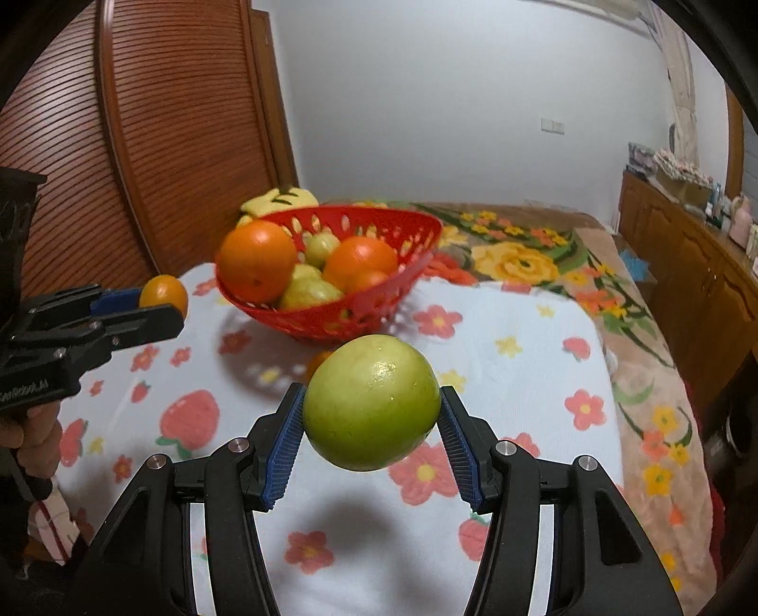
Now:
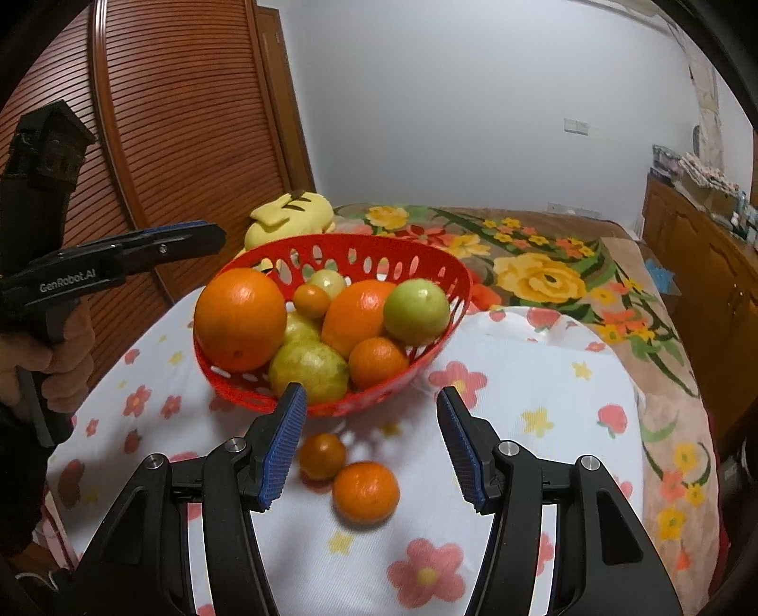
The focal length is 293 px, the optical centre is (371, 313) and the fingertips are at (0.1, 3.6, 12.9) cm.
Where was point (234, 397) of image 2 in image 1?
[254, 315]
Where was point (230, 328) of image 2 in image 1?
[253, 261]
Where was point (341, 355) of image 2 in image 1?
[340, 289]
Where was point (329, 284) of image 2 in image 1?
[327, 243]
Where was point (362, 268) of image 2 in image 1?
[354, 233]
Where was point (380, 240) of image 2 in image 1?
[369, 210]
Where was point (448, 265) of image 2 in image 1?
[426, 224]
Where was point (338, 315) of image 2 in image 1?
[336, 263]
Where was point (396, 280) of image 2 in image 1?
[383, 240]
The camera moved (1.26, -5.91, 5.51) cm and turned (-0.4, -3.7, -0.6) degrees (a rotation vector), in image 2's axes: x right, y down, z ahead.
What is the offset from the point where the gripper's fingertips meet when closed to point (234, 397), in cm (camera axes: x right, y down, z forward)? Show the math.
Same point in image 1: (254, 315)
Lens distortion: too large to triangulate
Depth ≈ 17.1 cm
Right of the camera ≈ -9.0 cm
Down from the camera ≈ 5.5 cm
From the fingertips = (right, down, depth) − fingertips = (-9.0, 5.5, 17.1) − (0.1, 3.6, 12.9) = (-9.1, 1.9, 4.2) cm
Is that point where the fingertips would close? no
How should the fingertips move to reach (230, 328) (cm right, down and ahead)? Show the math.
Same point in image 1: (253, 261)
Lens distortion: too large to triangulate
Depth ≈ 18.8 cm
Right of the camera ≈ -9.9 cm
Down from the camera ≈ 1.0 cm
From the fingertips = (right, down, depth) − fingertips = (-9.9, 1.0, 18.8) − (0.1, 3.6, 12.9) = (-10.0, -2.6, 5.9) cm
Is that point where the fingertips would close? no
